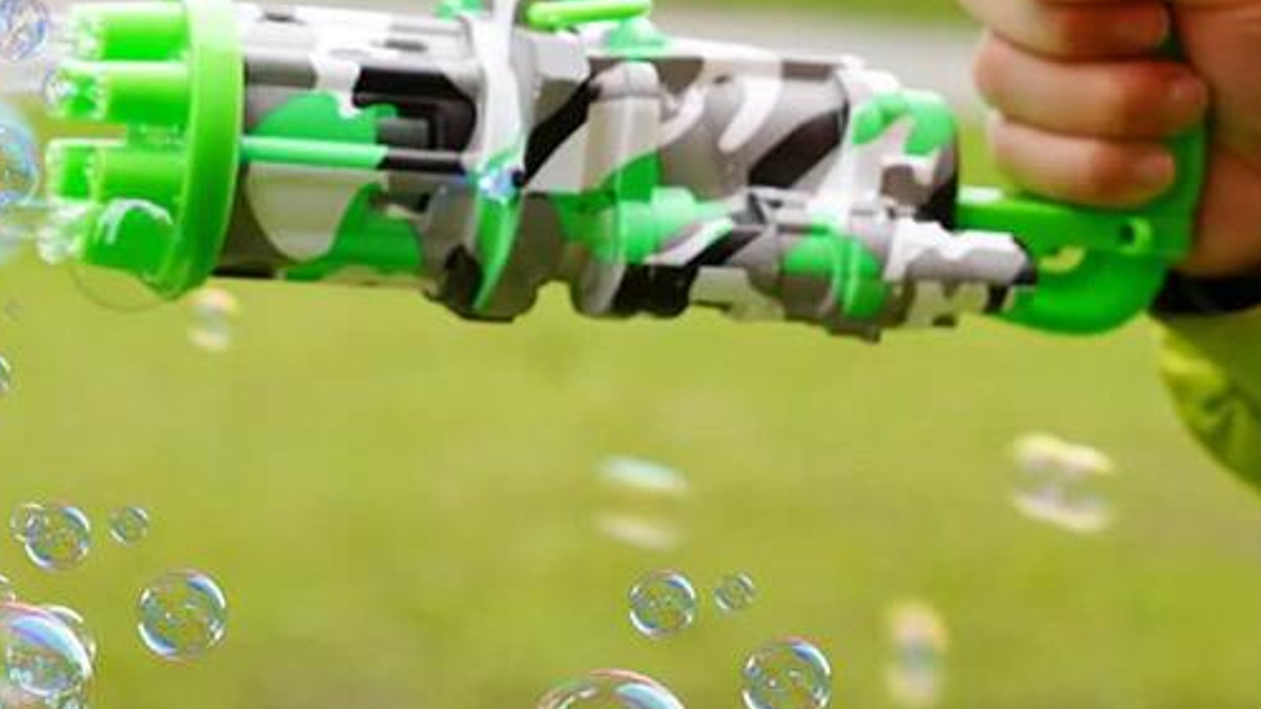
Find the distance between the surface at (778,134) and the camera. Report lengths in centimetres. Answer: approx. 92.8 cm
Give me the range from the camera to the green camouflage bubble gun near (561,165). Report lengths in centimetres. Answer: approx. 88.6 cm
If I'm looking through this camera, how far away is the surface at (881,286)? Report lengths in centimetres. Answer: approx. 92.1 cm
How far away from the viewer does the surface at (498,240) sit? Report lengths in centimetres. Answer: approx. 87.6 cm
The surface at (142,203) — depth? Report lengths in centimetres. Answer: approx. 85.9 cm
